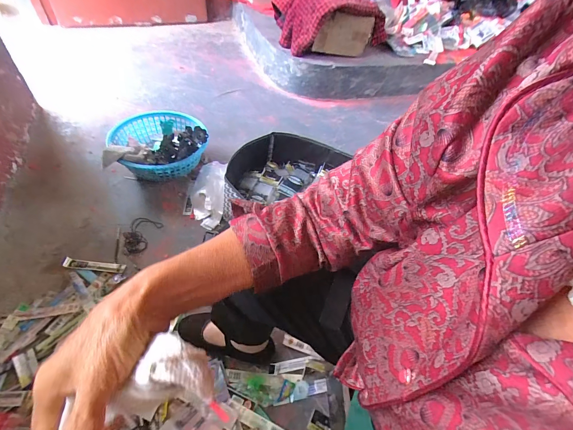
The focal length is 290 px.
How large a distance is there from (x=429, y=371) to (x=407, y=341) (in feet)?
0.11

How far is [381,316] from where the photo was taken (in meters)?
0.24

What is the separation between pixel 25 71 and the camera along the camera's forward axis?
193.4cm

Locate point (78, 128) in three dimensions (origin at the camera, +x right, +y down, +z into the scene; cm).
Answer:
(-83.3, -34.6, 117.0)

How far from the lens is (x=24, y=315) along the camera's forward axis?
0.70 metres

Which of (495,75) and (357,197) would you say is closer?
(495,75)

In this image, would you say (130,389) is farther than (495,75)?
Yes

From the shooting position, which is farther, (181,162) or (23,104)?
(23,104)

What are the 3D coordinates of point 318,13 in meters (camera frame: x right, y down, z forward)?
(0.149, -0.940, 1.365)

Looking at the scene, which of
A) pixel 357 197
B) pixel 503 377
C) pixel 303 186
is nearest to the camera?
pixel 503 377

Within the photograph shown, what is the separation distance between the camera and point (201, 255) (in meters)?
0.26

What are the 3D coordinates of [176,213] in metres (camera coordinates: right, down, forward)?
(-0.355, -0.004, 0.947)

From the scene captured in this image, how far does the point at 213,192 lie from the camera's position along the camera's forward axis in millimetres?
952

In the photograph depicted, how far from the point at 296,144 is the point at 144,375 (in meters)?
0.86

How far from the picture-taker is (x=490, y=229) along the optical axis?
13.5 centimetres

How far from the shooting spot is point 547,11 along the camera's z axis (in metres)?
0.15

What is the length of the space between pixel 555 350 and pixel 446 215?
86 millimetres

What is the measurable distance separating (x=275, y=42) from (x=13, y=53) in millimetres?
1714

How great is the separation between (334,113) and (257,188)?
781 millimetres

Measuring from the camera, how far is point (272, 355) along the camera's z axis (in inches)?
26.92

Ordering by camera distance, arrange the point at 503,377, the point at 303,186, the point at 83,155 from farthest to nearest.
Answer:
the point at 83,155 > the point at 303,186 > the point at 503,377

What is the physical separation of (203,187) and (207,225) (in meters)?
0.13

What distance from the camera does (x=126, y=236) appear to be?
0.85m
